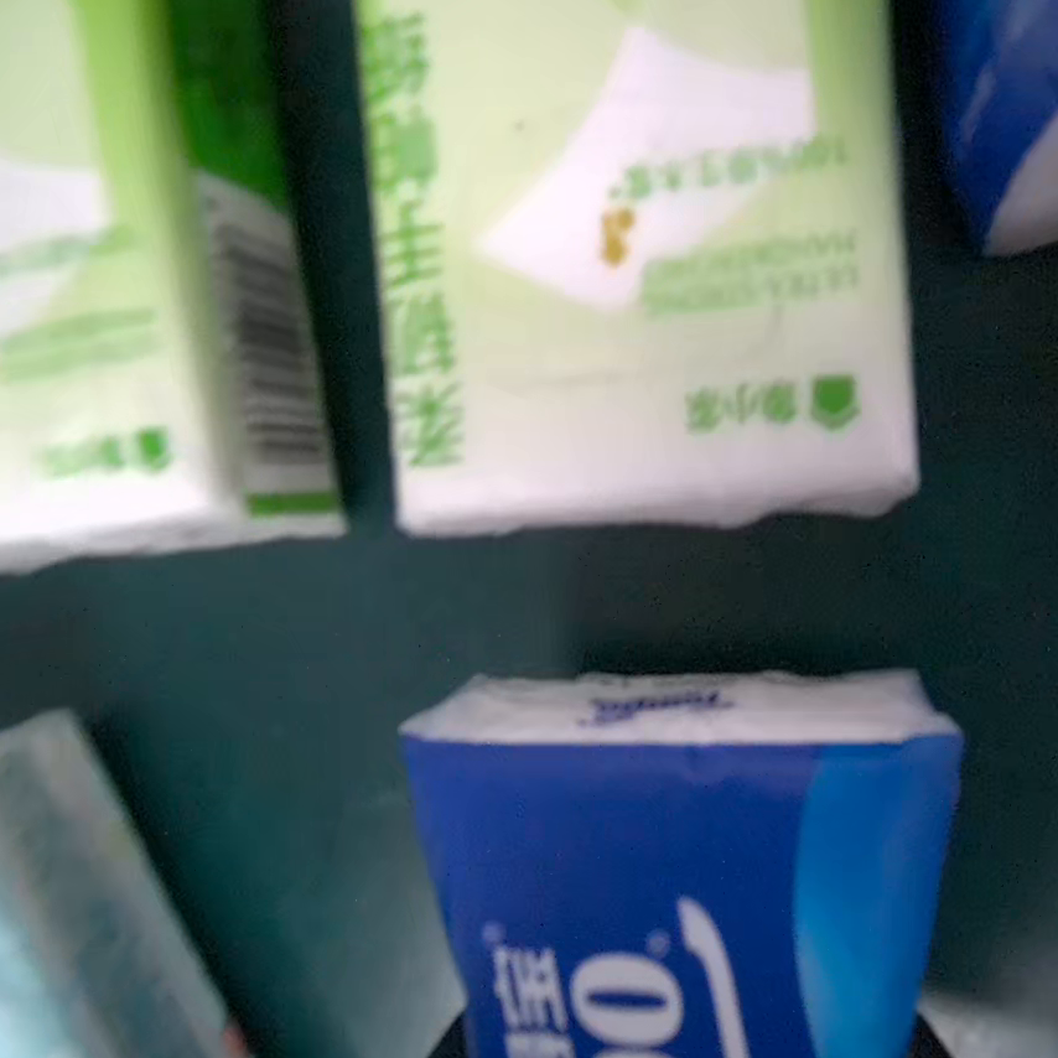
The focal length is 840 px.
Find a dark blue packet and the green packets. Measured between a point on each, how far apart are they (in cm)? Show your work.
Dark blue packet: at (678, 900), depth ≈ 6.8 cm
Green packets: at (628, 217), depth ≈ 8.0 cm
Gap across the image ≈ 5.7 cm
Depth gap = 8.0 - 6.8 = 1.2 cm
Total distance = √(gap across the image² + depth gap²) = √(5.7² + 1.2²) = 5.8 cm
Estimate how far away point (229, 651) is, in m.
0.128
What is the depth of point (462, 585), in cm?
12.1
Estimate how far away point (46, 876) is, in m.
0.111
